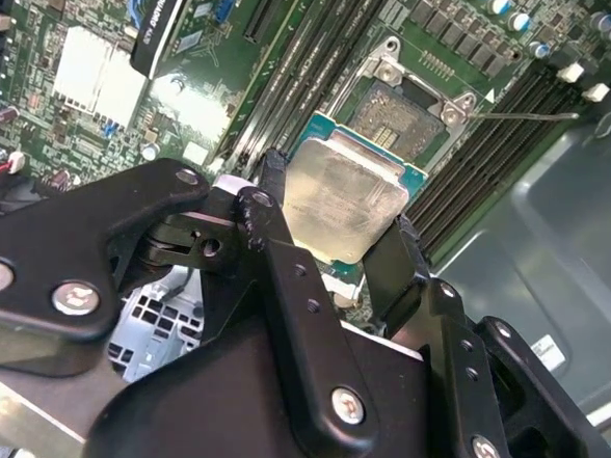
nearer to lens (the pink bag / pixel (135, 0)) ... can't see any pink bag
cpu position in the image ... (348, 195)
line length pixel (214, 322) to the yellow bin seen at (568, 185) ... can't see any yellow bin
